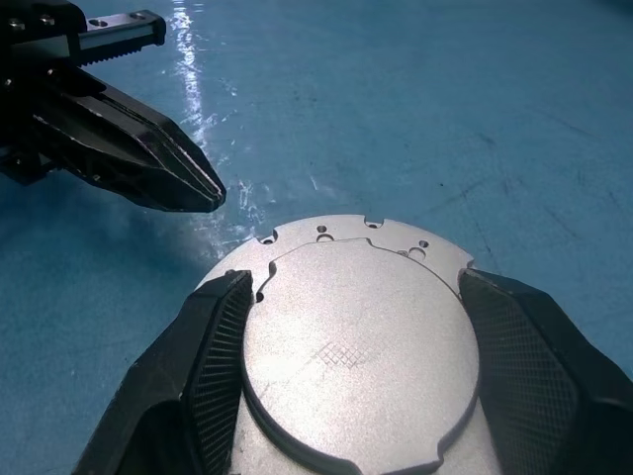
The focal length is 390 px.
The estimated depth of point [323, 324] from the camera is 95 millimetres.
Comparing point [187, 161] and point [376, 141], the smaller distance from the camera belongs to point [187, 161].
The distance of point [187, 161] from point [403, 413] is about 99 millimetres.
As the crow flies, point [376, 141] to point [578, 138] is 125 millimetres.
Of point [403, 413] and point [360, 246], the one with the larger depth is point [360, 246].
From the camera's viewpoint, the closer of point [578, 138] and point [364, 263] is point [364, 263].
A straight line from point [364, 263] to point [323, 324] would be 22 millimetres long.
